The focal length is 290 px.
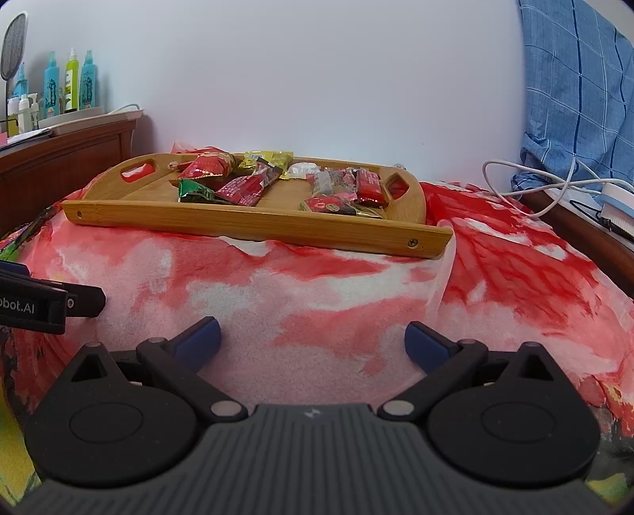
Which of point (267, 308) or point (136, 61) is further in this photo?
point (136, 61)

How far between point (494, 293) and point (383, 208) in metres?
0.15

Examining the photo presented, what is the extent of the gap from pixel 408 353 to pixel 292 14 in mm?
690

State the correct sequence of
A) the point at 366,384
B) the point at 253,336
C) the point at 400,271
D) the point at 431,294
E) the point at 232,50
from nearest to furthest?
the point at 366,384 → the point at 253,336 → the point at 431,294 → the point at 400,271 → the point at 232,50

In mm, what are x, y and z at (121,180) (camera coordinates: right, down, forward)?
(-238, -91, 302)

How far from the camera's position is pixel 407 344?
137mm

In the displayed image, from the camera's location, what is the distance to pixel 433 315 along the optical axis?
162 mm

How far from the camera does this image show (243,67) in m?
0.56

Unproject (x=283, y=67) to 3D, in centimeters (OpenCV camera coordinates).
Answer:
(-6.8, -41.3, 56.1)

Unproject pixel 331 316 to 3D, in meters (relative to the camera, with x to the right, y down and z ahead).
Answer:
(0.010, 0.036, 0.165)

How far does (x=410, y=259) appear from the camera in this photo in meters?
0.22

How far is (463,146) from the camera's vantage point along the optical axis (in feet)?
1.97

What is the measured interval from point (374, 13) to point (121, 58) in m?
0.66

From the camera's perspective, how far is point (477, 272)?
0.21 meters

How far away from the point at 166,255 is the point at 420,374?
0.19 m

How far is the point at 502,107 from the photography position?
1.757 feet

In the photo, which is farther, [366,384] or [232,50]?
[232,50]

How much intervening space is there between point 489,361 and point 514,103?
736 mm

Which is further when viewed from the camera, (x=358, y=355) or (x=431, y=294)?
(x=431, y=294)

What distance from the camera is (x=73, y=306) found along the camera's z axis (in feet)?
0.40

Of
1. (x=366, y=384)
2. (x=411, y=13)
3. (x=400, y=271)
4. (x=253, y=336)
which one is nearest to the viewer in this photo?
(x=366, y=384)

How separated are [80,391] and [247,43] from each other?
712mm

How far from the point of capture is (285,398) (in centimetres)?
11.9
